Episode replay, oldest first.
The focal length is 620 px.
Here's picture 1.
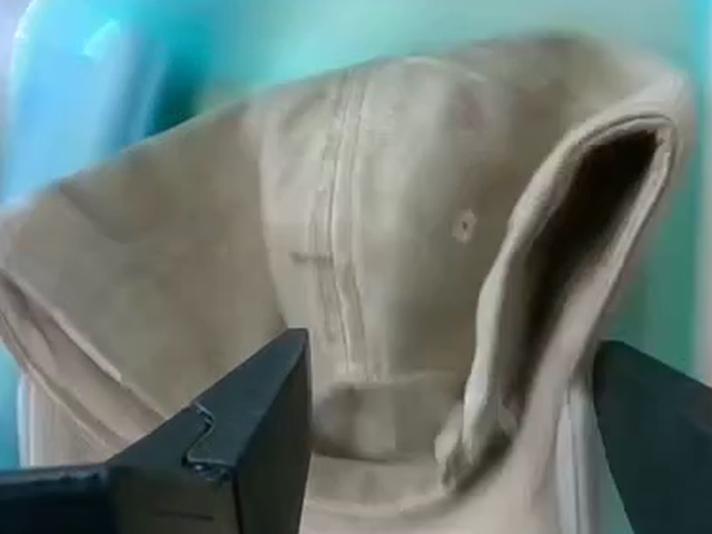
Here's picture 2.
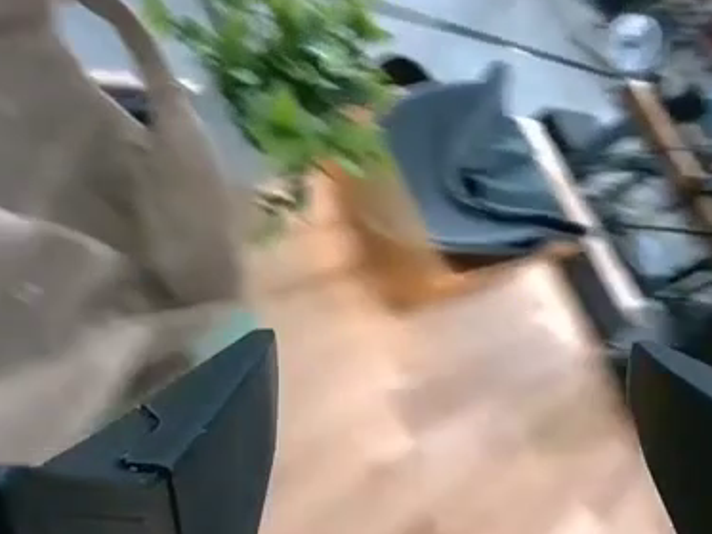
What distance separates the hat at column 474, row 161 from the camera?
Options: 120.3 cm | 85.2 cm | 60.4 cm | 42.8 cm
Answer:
60.4 cm
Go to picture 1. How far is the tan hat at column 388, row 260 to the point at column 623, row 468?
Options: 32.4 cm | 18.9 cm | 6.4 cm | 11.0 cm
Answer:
6.4 cm
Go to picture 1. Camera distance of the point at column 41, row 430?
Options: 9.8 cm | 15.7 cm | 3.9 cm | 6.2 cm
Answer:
15.7 cm
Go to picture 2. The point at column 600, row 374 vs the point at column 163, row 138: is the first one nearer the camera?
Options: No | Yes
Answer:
No
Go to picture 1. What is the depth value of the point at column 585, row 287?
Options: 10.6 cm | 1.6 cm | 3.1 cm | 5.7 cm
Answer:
10.6 cm
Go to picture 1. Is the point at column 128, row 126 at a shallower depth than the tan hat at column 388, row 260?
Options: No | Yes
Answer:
No
